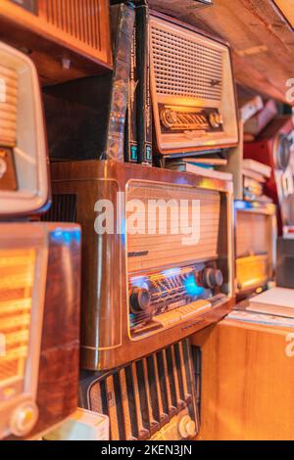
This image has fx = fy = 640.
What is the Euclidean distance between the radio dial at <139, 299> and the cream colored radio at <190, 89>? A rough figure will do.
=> roughly 0.5 m
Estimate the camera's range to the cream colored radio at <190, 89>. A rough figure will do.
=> roughly 1.5 m
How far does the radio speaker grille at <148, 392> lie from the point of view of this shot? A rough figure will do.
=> roughly 1.4 m
